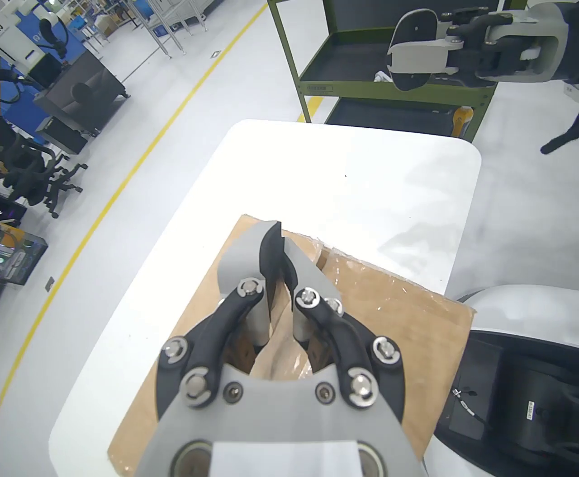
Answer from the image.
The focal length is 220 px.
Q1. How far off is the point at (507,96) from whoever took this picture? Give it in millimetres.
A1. 1027

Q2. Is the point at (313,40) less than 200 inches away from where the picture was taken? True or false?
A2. True

